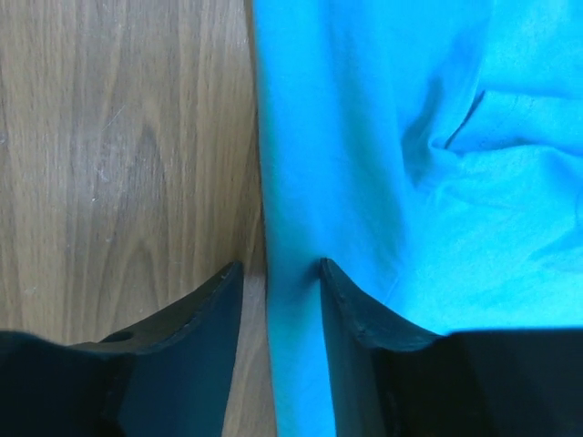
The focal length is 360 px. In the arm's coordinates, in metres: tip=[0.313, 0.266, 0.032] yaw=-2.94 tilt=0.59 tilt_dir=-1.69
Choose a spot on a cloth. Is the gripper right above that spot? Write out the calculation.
Cloth: at (422, 120)
Spot straight below the gripper: (280, 266)
Offset right in the image ~ 0.055 m
Offset up in the image ~ 0.058 m
Image right, in the arm's axes = (cos(yaw), sin(yaw)) = (cos(-2.94), sin(-2.94)) = (-0.980, -0.200)
Image up, in the arm's axes = (-sin(yaw), cos(yaw)) = (0.200, -0.980)
Move = offset right * image right + offset up * image up = 0.055 * (-0.980, -0.200) + 0.058 * (0.200, -0.980) = (-0.042, -0.068) m
Target = tip + move = (0.313, 0.266) + (-0.042, -0.068) = (0.271, 0.198) m
Distance to move = sqrt((-0.042)**2 + (-0.068)**2) = 0.080 m
Lined up (within 0.02 m)? 0.080 >= 0.02, so no
